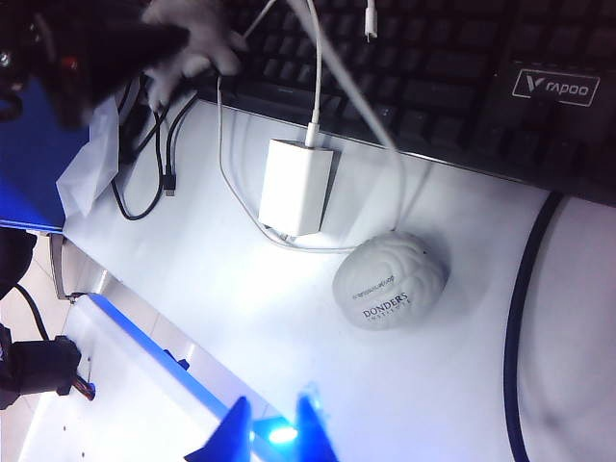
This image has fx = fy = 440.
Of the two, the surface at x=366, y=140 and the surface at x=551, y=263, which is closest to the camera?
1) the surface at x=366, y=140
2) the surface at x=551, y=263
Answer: 2
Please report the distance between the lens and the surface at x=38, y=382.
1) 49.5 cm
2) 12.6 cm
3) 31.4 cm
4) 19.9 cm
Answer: 1
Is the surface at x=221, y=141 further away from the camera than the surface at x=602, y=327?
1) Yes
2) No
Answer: 1
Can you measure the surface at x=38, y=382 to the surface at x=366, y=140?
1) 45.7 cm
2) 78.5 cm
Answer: 1
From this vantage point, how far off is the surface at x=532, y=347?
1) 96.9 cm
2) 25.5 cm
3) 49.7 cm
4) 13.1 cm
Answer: 2
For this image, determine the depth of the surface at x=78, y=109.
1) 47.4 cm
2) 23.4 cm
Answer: 2
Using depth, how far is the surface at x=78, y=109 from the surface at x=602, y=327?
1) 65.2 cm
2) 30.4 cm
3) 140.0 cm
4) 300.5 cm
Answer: 2
